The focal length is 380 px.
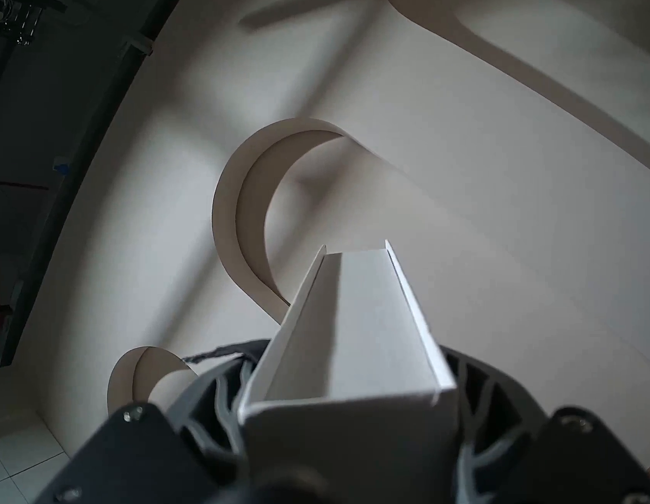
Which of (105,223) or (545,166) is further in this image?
(105,223)

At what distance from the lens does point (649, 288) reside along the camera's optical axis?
1.06 meters

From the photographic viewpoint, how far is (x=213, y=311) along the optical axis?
170.4 centimetres

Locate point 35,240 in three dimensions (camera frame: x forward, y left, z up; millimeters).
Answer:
(2148, 1755, 65)

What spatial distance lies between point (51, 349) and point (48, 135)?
7.380 ft

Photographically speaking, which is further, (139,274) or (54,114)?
(54,114)

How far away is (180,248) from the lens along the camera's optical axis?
177.0cm

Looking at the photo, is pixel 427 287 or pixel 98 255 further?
pixel 98 255

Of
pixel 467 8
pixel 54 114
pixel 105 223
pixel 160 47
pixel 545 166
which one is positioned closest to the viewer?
pixel 545 166

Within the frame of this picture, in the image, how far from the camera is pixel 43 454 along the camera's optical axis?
202.2 cm

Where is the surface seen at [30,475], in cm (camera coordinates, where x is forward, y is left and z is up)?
(184.7, 169.5, -127.1)

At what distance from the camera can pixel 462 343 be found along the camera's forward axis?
4.848 feet

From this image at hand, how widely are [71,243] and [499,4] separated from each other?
2482mm

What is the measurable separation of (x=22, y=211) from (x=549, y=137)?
448.4 cm

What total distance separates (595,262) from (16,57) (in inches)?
163.65

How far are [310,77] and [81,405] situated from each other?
2.21 meters

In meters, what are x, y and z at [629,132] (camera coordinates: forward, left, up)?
(1.208, -1.143, 0.452)

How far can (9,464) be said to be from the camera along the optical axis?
1801mm

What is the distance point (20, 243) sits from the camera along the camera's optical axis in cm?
365.7

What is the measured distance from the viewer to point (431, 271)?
4.972ft

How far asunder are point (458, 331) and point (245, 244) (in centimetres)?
107.0

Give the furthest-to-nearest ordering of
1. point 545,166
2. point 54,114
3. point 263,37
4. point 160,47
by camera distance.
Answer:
point 54,114 → point 160,47 → point 263,37 → point 545,166

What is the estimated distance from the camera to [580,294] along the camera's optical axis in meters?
1.15
